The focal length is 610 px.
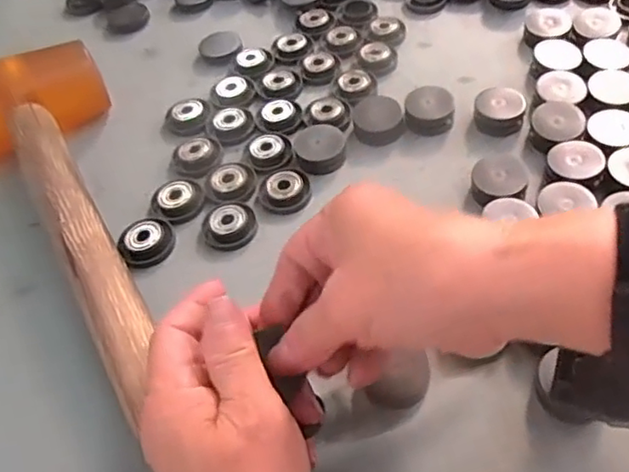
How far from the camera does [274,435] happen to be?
0.23 m

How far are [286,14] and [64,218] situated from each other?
0.26 m

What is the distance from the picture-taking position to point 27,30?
544mm

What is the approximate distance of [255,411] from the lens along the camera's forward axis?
23.5 cm

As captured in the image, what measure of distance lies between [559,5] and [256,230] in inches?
12.03

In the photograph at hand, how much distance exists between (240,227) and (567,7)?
0.32 metres

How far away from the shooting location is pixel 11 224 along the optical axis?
0.39 m

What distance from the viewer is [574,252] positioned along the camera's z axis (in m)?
0.19

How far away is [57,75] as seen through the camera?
42.4 centimetres

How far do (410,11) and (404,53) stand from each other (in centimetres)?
5.0

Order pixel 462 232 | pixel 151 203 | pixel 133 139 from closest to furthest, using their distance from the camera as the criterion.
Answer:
pixel 462 232 → pixel 151 203 → pixel 133 139

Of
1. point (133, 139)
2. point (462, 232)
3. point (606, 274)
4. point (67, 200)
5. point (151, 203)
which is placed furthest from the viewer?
point (133, 139)

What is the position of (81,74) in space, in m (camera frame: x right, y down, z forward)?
(-0.162, -0.113, 0.433)

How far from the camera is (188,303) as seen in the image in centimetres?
28.0

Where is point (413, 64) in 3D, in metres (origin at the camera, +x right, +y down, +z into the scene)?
(0.074, -0.128, 0.444)

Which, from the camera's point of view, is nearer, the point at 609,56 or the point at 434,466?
the point at 434,466

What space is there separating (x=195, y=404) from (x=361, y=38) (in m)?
0.32

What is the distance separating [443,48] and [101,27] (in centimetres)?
28.4

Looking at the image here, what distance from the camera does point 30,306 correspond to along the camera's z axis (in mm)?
355

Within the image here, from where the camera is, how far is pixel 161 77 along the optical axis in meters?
0.46

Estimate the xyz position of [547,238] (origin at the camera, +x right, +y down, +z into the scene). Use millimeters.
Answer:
(76, 1, 193)

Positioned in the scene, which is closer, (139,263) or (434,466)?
(434,466)
